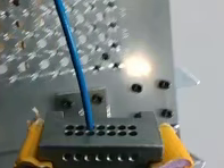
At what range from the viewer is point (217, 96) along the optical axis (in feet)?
1.263

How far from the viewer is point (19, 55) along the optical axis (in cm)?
32.0

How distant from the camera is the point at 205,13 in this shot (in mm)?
370

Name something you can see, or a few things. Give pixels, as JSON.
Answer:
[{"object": "blue cable", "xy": [66, 24]}, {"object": "grey connector", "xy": [100, 140]}]

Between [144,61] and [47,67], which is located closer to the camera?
[47,67]

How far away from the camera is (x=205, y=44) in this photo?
1.227 feet

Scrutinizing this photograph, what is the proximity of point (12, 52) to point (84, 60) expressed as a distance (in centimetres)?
7.0

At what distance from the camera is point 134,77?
347mm

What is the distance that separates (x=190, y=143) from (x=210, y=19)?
137 mm

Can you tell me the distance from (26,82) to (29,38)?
0.042 meters

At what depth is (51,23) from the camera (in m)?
0.324

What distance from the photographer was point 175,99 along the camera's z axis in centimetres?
35.6

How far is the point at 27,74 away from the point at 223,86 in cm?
21.2

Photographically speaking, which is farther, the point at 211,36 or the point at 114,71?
the point at 211,36

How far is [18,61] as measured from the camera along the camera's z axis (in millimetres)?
320

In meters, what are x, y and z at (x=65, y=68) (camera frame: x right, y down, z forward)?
(-0.045, -0.015, 0.331)

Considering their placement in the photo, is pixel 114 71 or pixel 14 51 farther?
pixel 114 71

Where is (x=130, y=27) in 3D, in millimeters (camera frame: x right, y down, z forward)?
(18, -56, 342)
